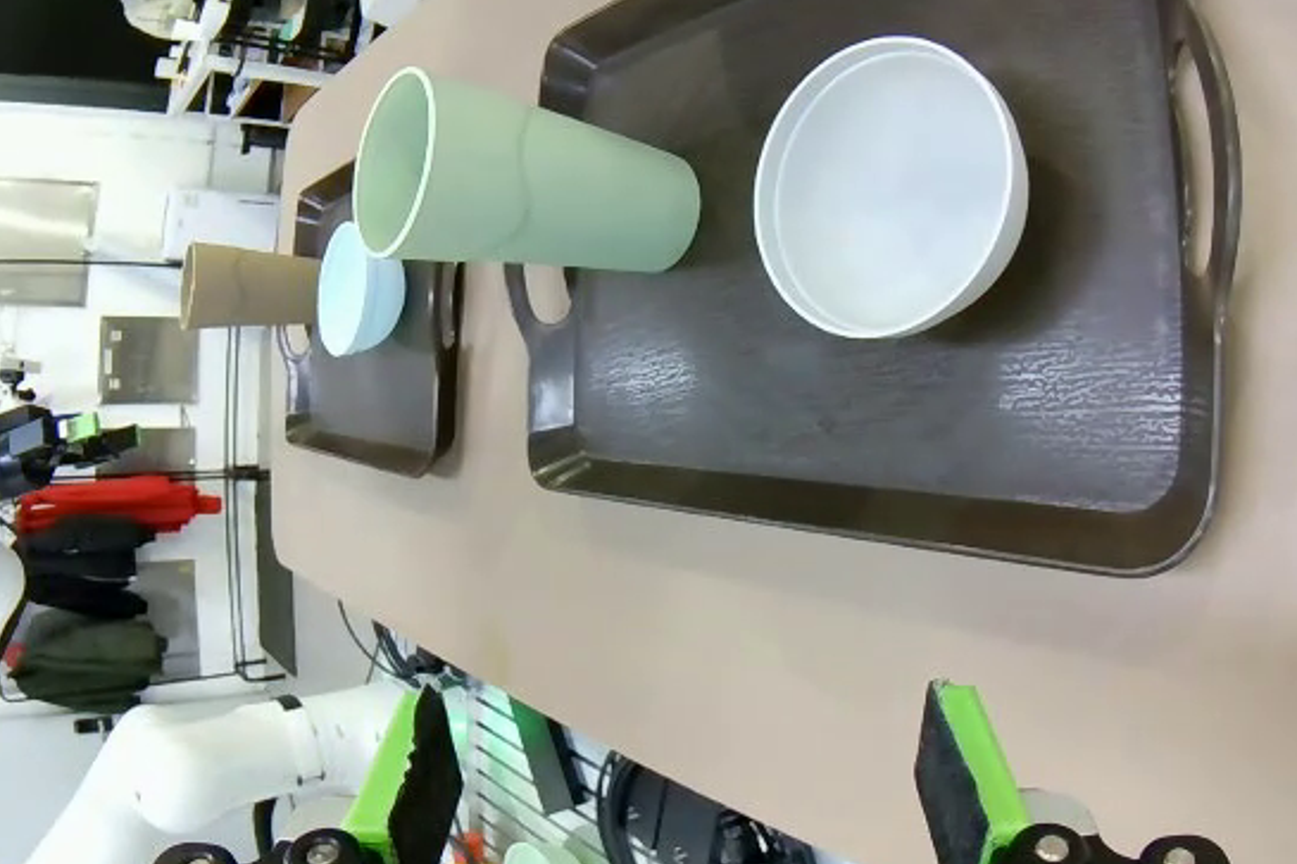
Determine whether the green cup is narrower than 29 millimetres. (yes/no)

No.

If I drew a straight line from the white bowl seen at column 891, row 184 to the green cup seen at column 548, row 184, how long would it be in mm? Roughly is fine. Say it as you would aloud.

One hundred forty-seven millimetres.

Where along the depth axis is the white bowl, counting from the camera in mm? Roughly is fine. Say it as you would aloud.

Three hundred thirty-four millimetres.

